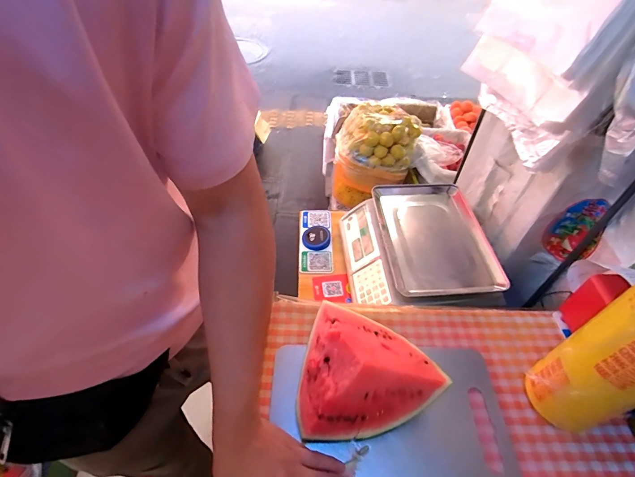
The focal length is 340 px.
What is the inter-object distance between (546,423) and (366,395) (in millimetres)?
287

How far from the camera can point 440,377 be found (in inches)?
17.84

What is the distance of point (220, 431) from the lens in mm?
346

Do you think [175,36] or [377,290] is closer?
[175,36]

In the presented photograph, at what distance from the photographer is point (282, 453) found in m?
0.38

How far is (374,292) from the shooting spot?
0.75 metres

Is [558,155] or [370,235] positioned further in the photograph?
[370,235]

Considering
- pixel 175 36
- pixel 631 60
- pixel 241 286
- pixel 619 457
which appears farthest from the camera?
pixel 619 457

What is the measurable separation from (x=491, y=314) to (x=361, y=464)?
343 millimetres

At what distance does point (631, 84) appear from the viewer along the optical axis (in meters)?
0.42

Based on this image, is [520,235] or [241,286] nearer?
[241,286]

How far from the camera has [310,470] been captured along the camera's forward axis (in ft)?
1.29

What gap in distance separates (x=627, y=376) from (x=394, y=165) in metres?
1.04

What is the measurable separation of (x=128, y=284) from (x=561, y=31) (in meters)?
0.65

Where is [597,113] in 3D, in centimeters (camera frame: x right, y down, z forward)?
(39.7, -17.7, 48.3)

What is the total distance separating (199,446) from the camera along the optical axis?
33.42 inches

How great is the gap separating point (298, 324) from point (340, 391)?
0.18 meters

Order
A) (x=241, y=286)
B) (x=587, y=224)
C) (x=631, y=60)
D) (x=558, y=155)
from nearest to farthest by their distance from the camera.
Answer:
1. (x=241, y=286)
2. (x=631, y=60)
3. (x=558, y=155)
4. (x=587, y=224)

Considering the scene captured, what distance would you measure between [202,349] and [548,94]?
66.1 cm

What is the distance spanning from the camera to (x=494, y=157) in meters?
0.81

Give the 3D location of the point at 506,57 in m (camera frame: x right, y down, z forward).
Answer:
(0.336, -0.322, 0.605)

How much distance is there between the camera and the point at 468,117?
5.706 feet

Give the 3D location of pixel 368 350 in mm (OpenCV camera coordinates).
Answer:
(64, 141, 428)
